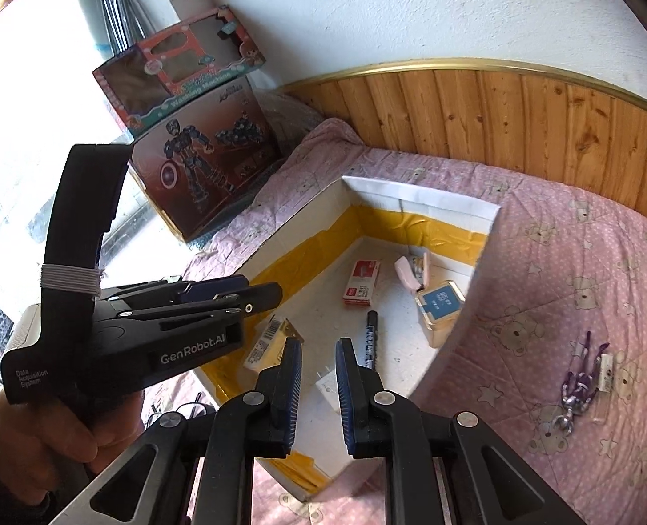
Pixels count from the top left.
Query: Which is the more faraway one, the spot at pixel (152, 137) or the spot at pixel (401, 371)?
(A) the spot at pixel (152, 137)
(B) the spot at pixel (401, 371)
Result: (A) the spot at pixel (152, 137)
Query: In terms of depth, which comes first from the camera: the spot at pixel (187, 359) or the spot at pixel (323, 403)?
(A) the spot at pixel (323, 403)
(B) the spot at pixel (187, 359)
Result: (B) the spot at pixel (187, 359)
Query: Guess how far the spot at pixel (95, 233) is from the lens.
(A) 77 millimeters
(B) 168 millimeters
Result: (A) 77 millimeters
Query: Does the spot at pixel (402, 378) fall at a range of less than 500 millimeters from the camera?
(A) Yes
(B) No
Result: (A) Yes
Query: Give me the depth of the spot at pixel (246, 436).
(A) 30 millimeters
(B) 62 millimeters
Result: (B) 62 millimeters
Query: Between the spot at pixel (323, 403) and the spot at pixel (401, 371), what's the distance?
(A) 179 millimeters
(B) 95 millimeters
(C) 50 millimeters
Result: (B) 95 millimeters
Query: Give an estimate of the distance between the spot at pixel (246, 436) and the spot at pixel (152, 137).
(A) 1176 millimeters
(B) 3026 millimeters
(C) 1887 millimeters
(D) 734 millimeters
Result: (D) 734 millimeters
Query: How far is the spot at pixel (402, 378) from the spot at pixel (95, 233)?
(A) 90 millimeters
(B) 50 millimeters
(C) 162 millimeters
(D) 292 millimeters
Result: (D) 292 millimeters
